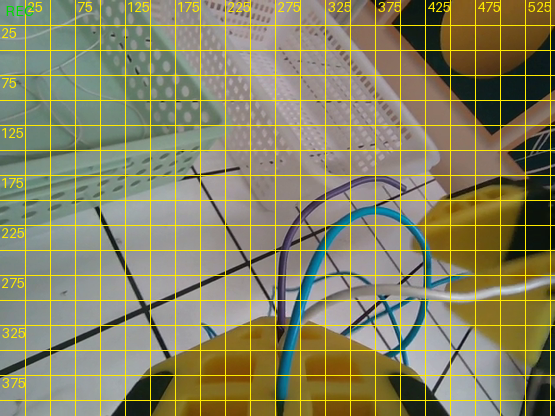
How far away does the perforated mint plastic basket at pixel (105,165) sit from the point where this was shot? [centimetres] about 20 centimeters
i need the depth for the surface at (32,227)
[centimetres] about 23 centimeters
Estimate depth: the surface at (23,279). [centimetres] about 21 centimeters
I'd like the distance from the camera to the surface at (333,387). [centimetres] about 6 centimeters
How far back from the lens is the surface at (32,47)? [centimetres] about 31 centimeters
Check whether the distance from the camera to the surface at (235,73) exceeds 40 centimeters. no
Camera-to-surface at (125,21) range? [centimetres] about 31 centimeters
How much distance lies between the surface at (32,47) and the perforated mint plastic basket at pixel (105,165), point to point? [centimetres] about 20 centimeters
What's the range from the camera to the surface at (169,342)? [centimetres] about 24 centimeters
